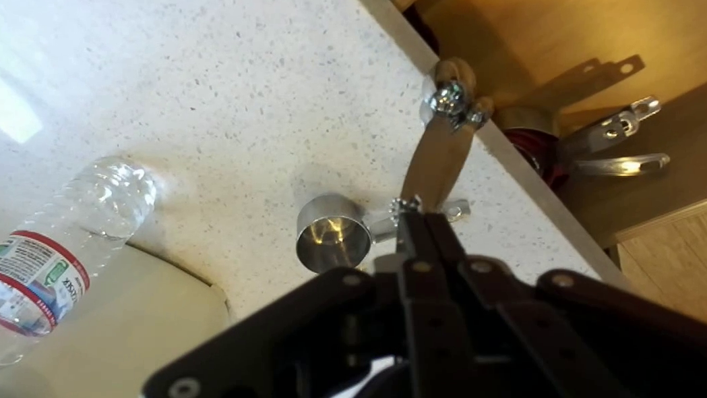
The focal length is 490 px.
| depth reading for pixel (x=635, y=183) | 42.8 cm |
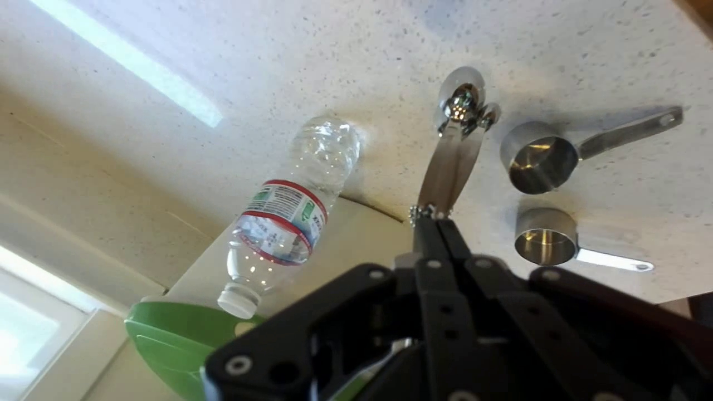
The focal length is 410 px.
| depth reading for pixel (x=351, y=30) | 32.6 cm |
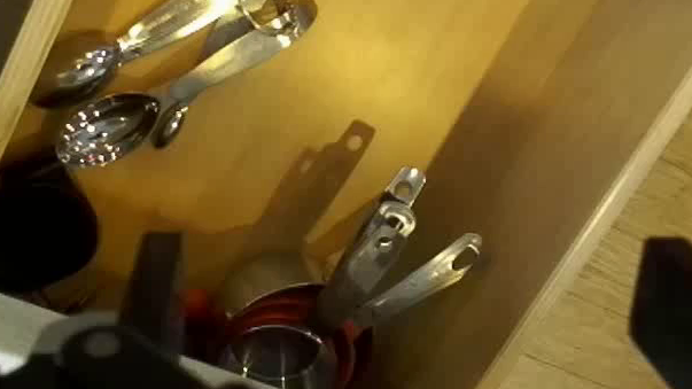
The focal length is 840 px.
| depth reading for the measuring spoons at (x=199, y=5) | 38.1 cm |
